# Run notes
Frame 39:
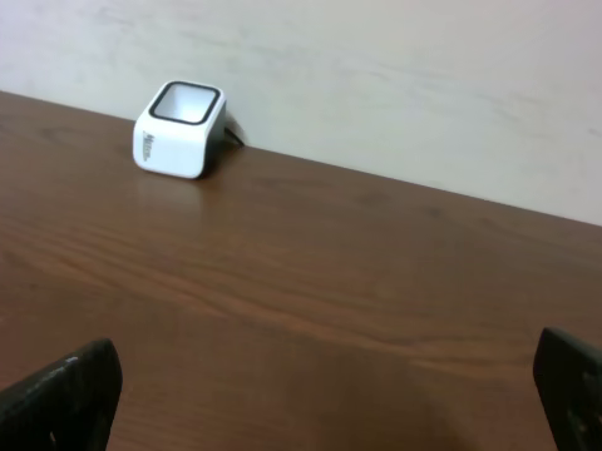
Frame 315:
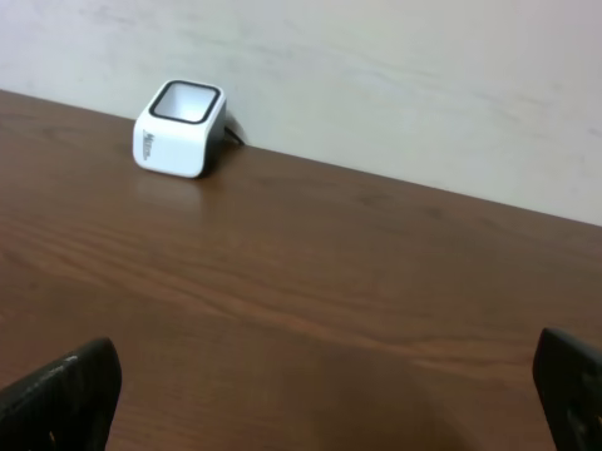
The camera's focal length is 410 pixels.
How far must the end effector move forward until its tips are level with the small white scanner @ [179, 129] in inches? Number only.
16.1
